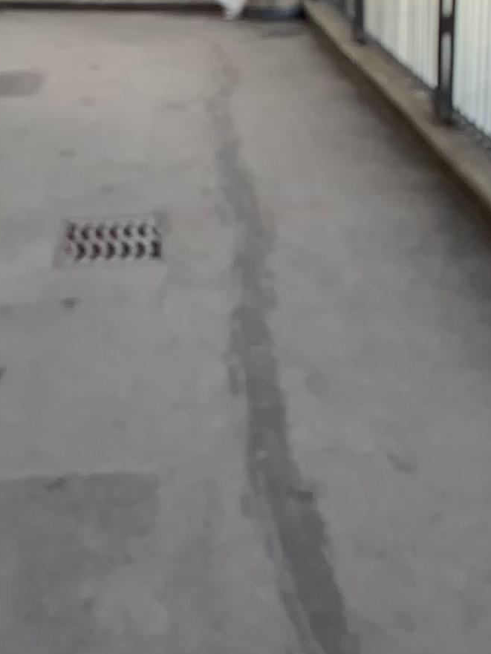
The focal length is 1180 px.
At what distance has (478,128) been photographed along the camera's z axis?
483cm

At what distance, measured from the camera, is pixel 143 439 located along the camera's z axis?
2.94 metres

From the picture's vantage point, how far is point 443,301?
3725 mm

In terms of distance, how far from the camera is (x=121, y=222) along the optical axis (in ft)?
15.1

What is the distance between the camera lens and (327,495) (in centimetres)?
267

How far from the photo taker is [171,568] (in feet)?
8.02

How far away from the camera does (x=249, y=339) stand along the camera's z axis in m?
3.48

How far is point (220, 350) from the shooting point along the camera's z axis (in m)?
3.42

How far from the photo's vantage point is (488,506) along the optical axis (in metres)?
2.61
